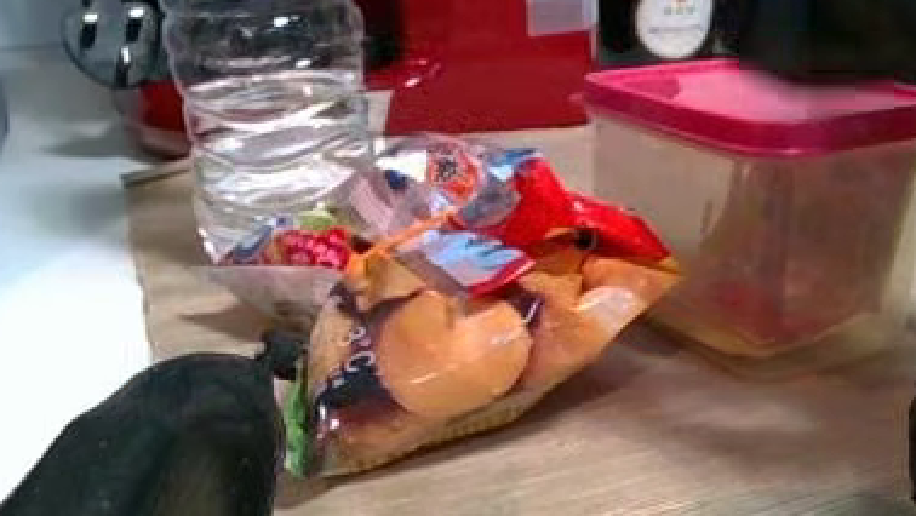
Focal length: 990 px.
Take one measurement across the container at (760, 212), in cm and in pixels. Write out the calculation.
Actual span ≈ 9.0 cm
Endpoints: (596, 191), (915, 233)
Apparent span = sqrt((915 - 596)^2 + (233 - 191)^2) = 322 px
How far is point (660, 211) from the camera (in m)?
0.271
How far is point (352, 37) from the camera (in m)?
0.319
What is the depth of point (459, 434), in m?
0.220
